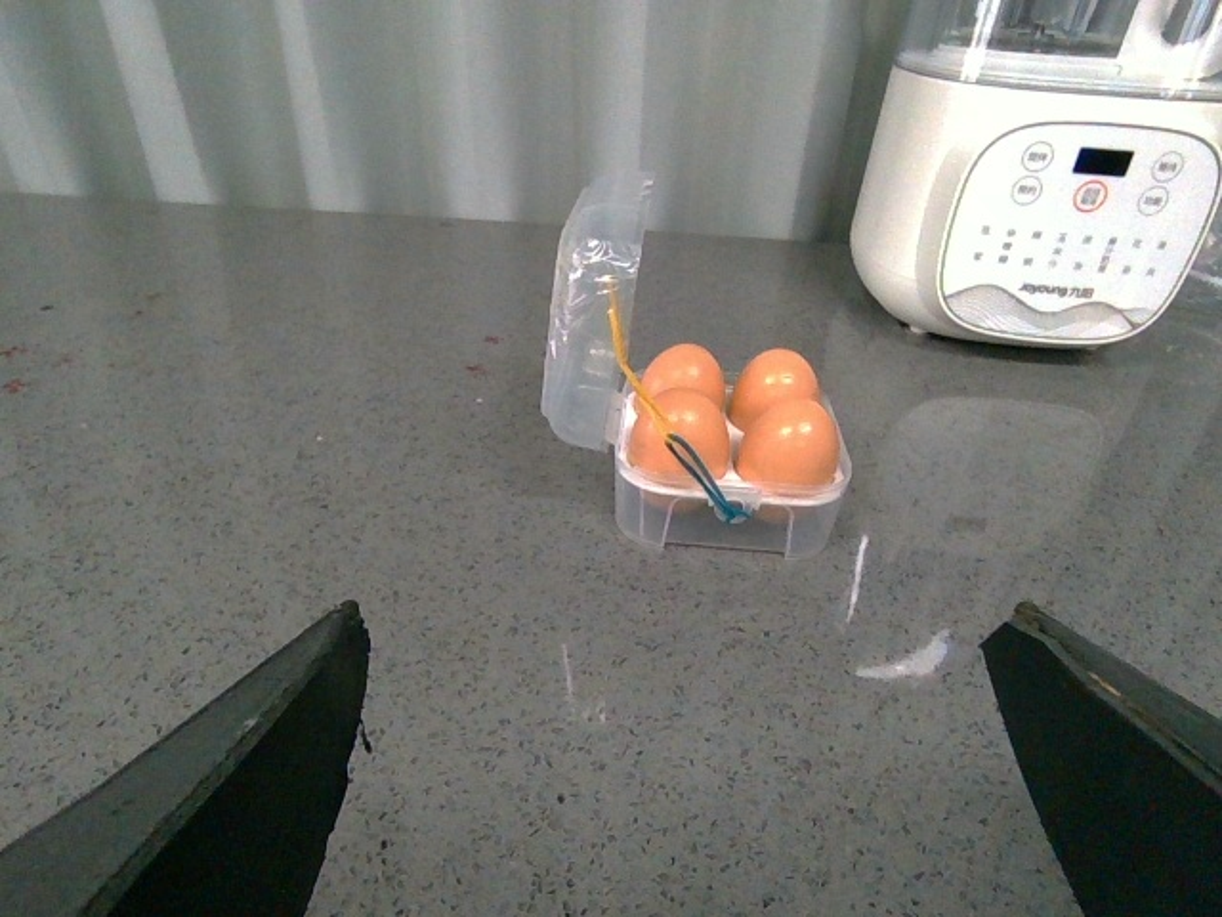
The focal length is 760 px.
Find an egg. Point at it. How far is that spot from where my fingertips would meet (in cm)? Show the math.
Where the fingertips would meet: pixel (676, 631), depth ≈ 10.2 cm
Egg: pixel (778, 377), depth ≈ 34.4 cm
Forward = object depth − fingertip depth = 34.4 − 10.2 = 24.2 cm
Right of the fingertips ≈ 6.7 cm
Down from the fingertips ≈ -6.3 cm
Total distance = √(forward² + right² + down²) = √(24.2² + 6.7² + (-6.3)²) = 25.9 cm
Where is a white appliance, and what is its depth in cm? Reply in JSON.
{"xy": [1037, 205], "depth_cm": 45.2}
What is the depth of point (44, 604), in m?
0.282
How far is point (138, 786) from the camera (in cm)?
6.6
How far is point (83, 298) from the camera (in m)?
0.534
